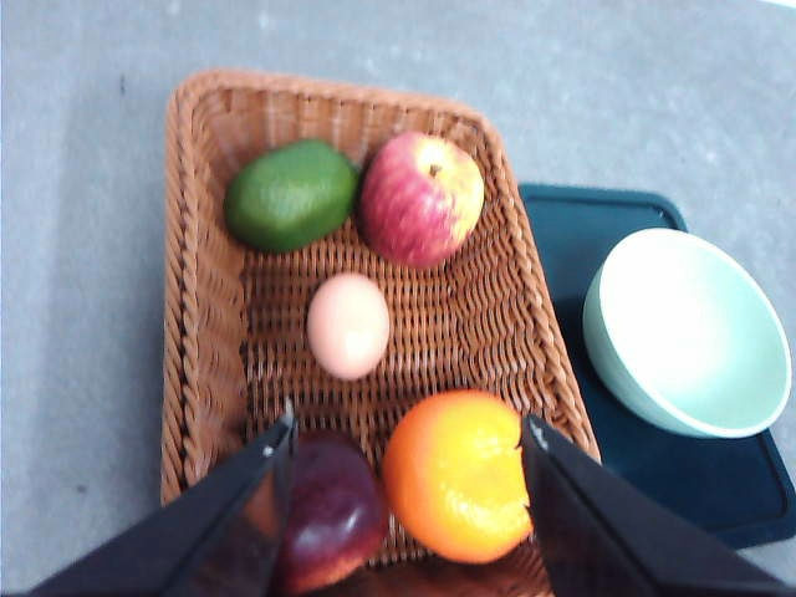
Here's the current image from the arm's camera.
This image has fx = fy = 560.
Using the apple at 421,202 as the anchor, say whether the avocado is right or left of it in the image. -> Left.
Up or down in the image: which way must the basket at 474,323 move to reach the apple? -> Up.
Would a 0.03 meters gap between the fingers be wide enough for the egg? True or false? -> False.
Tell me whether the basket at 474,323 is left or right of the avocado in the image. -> Right.
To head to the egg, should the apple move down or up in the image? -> Down.
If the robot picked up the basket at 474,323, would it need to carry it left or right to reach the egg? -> Left.
